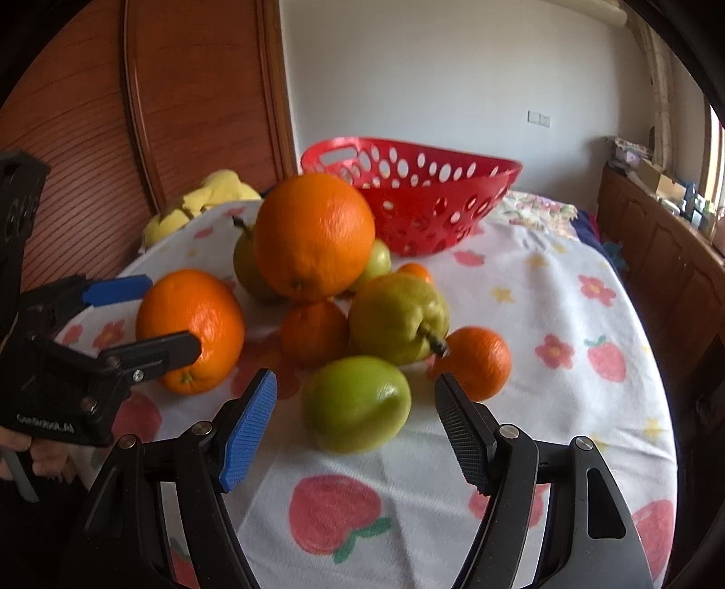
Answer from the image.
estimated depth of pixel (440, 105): 60.3 in
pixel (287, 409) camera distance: 6.3 in
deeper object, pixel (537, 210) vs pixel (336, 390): pixel (537, 210)
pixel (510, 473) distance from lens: 2.1 in
